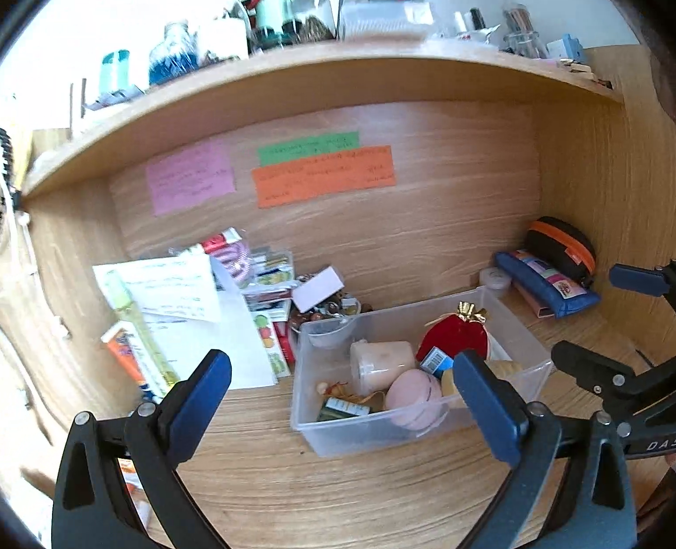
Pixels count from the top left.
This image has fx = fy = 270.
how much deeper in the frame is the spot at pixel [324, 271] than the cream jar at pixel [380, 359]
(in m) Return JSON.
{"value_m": 0.087}
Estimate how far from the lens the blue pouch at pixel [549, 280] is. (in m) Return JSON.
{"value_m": 0.334}
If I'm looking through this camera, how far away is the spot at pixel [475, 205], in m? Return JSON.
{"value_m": 0.429}
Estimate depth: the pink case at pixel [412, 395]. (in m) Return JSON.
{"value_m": 0.233}
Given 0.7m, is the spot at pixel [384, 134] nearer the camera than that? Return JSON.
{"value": true}
